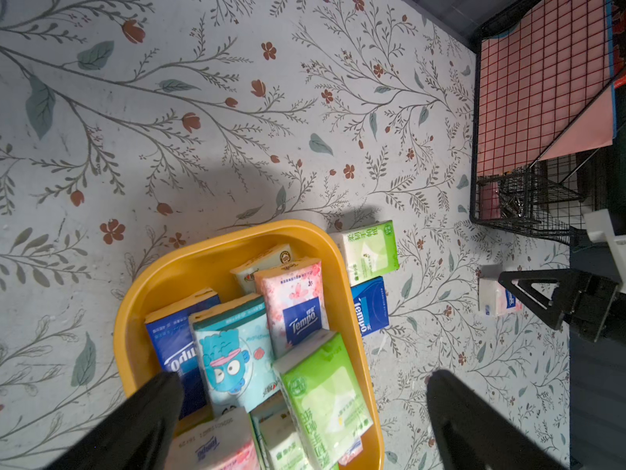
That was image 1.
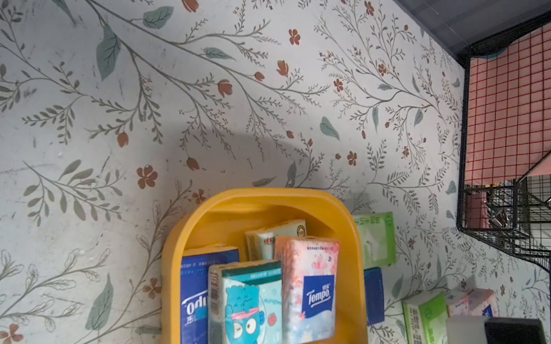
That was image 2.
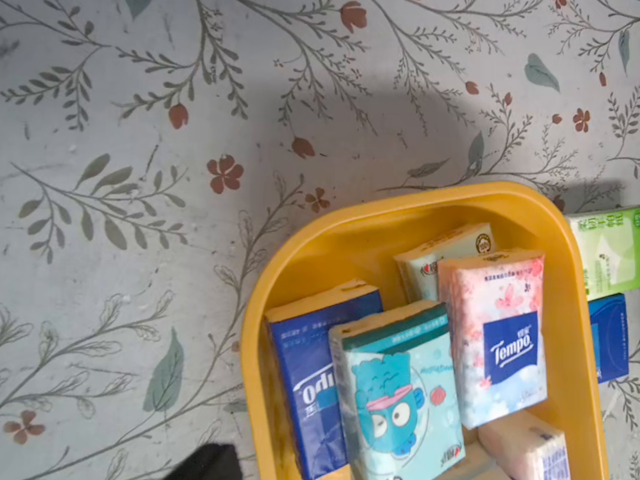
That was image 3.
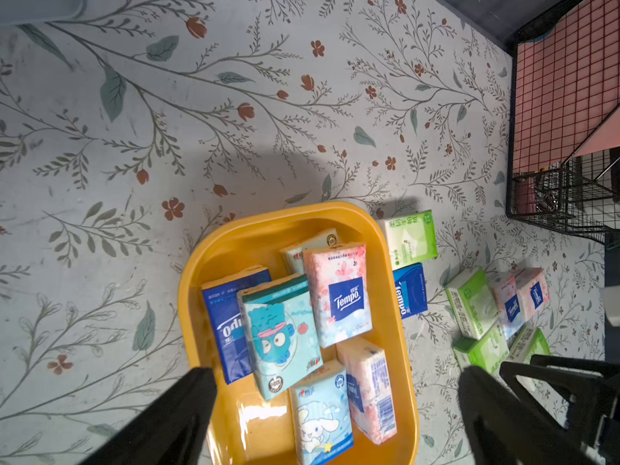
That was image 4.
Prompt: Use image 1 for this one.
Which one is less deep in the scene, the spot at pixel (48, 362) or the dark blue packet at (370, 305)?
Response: The spot at pixel (48, 362).

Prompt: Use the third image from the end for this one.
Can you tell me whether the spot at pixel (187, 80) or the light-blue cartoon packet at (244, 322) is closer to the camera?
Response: The light-blue cartoon packet at (244, 322).

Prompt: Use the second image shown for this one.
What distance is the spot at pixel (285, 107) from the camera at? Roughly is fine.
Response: Roughly 13 in.

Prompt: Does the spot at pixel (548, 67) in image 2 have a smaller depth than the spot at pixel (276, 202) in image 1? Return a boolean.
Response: False

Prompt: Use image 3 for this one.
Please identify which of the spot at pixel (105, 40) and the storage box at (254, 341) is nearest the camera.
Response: The storage box at (254, 341).

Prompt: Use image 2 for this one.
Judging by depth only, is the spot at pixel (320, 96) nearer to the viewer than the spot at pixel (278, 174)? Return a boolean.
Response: False

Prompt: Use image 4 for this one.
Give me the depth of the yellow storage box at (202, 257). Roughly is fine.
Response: Roughly 7 in.

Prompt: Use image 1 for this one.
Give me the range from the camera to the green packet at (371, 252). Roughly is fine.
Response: Roughly 11 in.

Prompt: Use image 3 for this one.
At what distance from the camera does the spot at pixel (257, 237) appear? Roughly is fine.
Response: Roughly 9 in.

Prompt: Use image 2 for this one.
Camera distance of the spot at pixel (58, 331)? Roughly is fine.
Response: Roughly 7 in.

